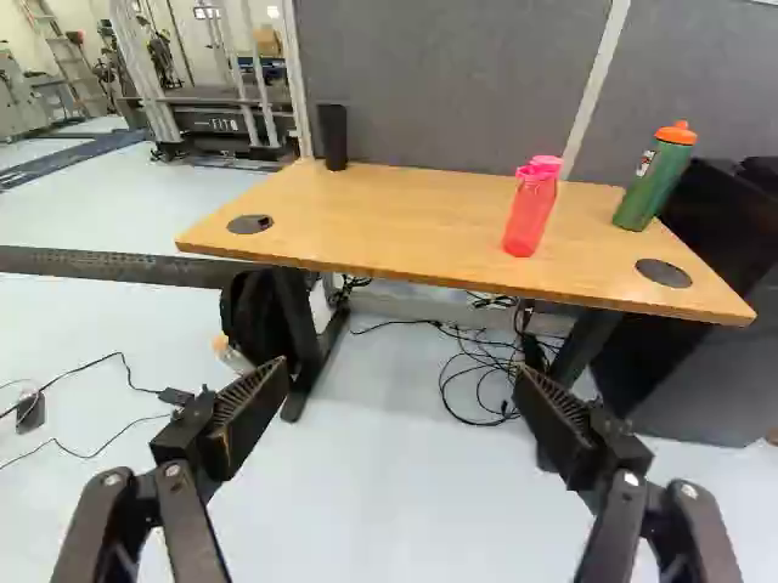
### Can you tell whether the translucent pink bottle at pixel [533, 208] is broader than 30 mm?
yes

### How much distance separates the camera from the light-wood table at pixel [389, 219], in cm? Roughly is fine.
66 cm or so.

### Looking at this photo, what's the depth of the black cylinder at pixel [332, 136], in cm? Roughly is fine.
Roughly 83 cm.

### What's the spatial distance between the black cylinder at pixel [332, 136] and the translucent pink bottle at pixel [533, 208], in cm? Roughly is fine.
Best guess: 62 cm.

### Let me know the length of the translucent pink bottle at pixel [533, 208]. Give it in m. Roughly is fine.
I'd say 0.17 m.

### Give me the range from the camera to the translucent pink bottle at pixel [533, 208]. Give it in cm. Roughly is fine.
49 cm.

